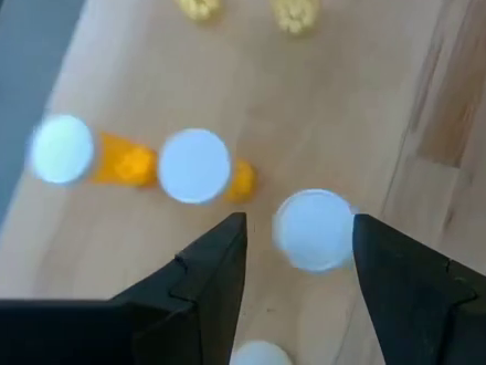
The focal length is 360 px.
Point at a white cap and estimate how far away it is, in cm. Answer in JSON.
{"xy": [194, 155], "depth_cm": 12.5}
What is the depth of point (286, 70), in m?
0.188
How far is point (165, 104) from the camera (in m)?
0.197
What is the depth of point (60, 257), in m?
0.198
